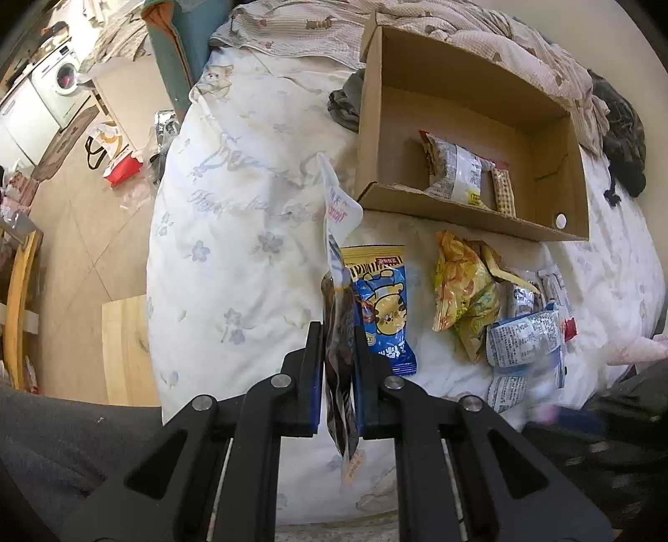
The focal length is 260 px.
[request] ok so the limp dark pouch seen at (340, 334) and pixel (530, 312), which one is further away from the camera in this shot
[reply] pixel (530, 312)
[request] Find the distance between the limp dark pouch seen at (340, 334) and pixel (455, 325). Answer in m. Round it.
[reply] 0.17 m
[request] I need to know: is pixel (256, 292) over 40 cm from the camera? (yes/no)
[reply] no
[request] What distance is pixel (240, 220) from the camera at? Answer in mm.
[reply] 241 mm
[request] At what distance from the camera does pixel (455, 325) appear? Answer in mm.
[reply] 212 mm
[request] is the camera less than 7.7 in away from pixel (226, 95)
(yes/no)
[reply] no
